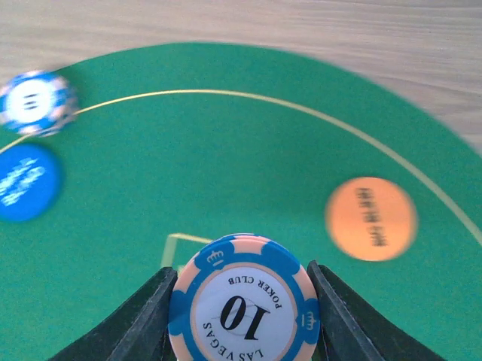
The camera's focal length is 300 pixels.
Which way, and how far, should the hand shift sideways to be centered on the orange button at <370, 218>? Right 7.5 cm
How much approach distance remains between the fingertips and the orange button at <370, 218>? 7.4 cm
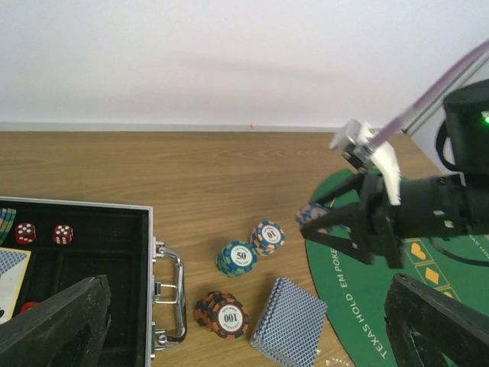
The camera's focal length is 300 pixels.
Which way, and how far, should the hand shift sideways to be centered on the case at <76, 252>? Left 17.9 cm
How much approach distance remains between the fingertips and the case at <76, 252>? 18.4 cm
